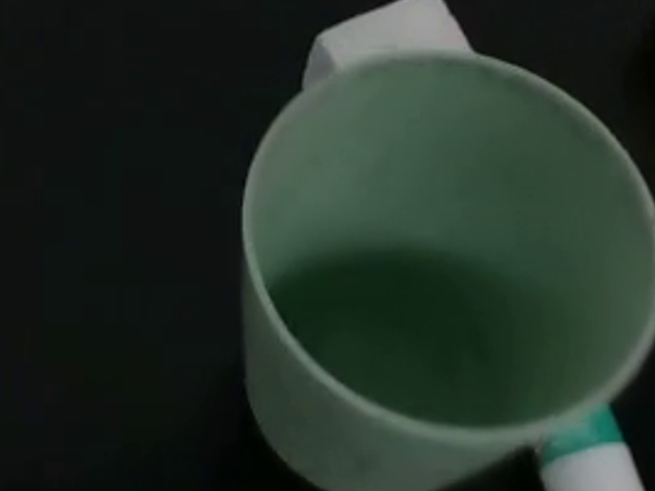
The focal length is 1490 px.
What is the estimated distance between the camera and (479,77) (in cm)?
30.7

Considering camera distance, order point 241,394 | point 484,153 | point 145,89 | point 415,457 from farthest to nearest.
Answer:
point 145,89, point 241,394, point 484,153, point 415,457

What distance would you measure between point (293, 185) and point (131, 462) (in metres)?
0.08

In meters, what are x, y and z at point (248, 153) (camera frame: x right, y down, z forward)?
(-0.021, -0.024, 0.390)

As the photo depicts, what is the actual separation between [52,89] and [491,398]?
0.462ft

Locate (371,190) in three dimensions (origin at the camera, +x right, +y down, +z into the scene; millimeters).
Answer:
(10, -12, 336)

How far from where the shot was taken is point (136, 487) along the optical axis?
0.34 m

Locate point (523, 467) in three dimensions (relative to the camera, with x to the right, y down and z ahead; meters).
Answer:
(0.047, 0.053, 0.358)

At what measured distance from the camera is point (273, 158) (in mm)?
296

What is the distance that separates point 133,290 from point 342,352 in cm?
5.3

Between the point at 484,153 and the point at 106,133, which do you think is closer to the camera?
the point at 484,153

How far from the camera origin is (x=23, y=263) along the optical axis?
0.36 metres

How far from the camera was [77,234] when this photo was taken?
1.214 feet

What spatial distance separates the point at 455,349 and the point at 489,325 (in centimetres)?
1.6

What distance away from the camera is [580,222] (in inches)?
12.32

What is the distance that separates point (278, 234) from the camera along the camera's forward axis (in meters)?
0.33

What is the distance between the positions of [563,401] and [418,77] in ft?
0.24

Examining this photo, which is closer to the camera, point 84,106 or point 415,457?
point 415,457

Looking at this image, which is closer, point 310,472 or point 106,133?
point 310,472

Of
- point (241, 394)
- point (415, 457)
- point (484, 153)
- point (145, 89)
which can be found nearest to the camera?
point (415, 457)

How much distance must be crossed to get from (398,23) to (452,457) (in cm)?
14.0

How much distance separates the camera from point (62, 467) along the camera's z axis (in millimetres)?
341

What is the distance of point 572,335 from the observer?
0.32 m
